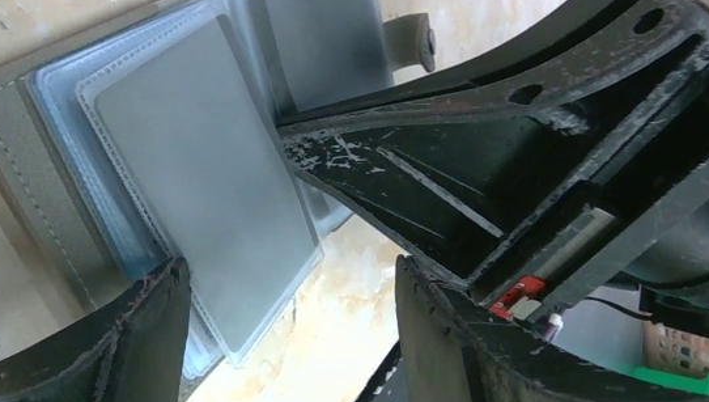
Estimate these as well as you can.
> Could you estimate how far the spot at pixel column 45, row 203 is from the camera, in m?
0.127 m
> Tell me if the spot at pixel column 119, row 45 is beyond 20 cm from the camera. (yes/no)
no
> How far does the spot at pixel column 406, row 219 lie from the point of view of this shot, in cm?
19.3 cm
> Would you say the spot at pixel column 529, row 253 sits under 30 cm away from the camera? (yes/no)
yes
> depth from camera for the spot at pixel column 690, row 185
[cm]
15.2 cm
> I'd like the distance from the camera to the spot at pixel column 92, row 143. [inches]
5.1 in
